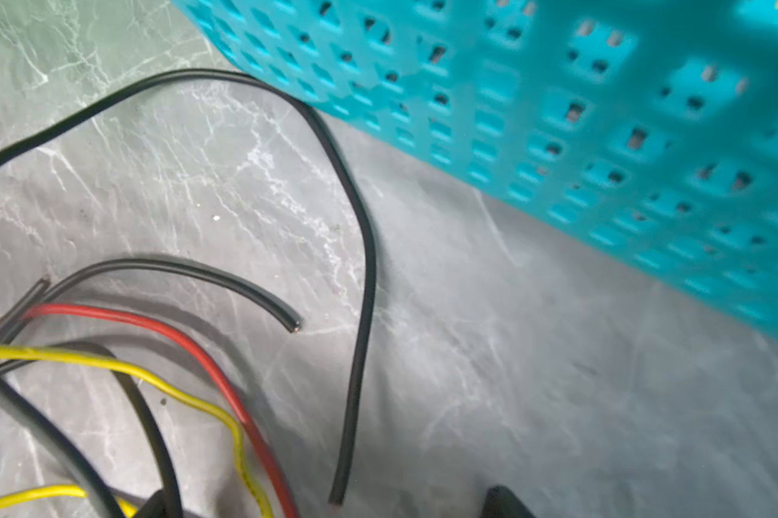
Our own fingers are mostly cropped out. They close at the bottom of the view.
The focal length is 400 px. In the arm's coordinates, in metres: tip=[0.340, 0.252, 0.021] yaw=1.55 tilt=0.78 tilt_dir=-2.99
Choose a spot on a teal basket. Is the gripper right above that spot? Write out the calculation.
Teal basket: at (599, 73)
Spot straight below the gripper: (346, 503)
Offset right in the image ≈ 0.041 m
Offset up in the image ≈ 0.058 m
Image right, in the arm's axes = (cos(yaw), sin(yaw)) = (cos(1.55), sin(1.55)) = (0.021, 1.000)
Image up, in the arm's axes = (-sin(yaw), cos(yaw)) = (-1.000, 0.021)
Move = offset right * image right + offset up * image up = 0.041 * (0.021, 1.000) + 0.058 * (-1.000, 0.021) = (-0.057, 0.042) m
New position = tip + move = (0.340, 0.252) + (-0.057, 0.042) = (0.283, 0.294) m
Length of the move = sqrt((-0.057)^2 + 0.042^2) = 0.071 m
Lined up (within 0.02 m)? 0.071 >= 0.02, so no
